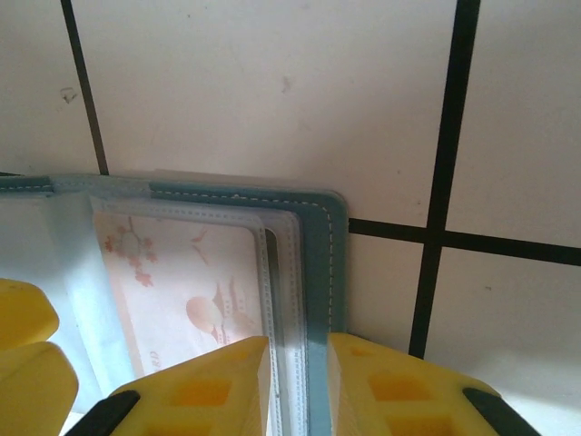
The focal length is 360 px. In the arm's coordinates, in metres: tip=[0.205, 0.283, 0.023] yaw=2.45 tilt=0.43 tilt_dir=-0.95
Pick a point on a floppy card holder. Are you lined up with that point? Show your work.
Floppy card holder: pixel (319, 263)
Spot straight below the gripper: (307, 339)
Gap right in the image ≈ 0.002 m
Gap up in the image ≈ 0.023 m
Image right, in the arm's axes = (cos(yaw), sin(yaw)) = (cos(2.45), sin(2.45)) = (-0.770, 0.638)
Image up, in the arm's axes = (-sin(yaw), cos(yaw)) = (-0.638, -0.770)
Move = gap right × image right + gap up × image up = 0.002 × (-0.770, 0.638) + 0.023 × (-0.638, -0.770) = (-0.016, -0.016) m
New position = tip + move = (0.205, 0.283) + (-0.016, -0.016) = (0.189, 0.267) m
Distance to move = √((-0.016)² + (-0.016)²) = 0.023 m
Lined up (within 0.02 m)? 0.023 ≥ 0.02, so no
